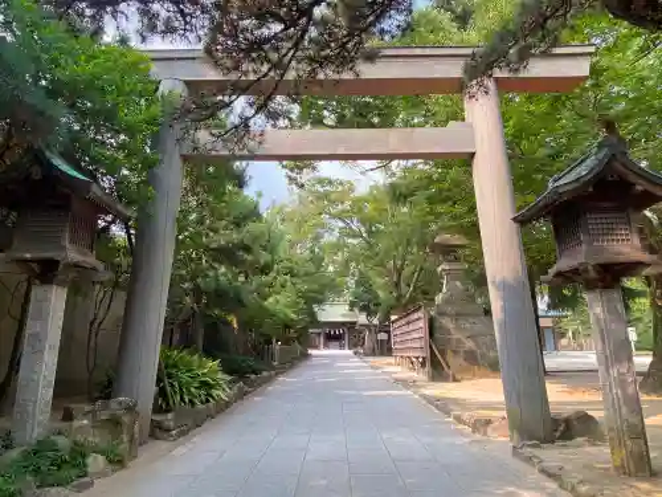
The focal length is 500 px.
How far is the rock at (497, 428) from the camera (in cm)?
686.5
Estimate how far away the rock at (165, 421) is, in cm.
704.3
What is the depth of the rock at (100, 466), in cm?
494.5
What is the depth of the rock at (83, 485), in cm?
445.5
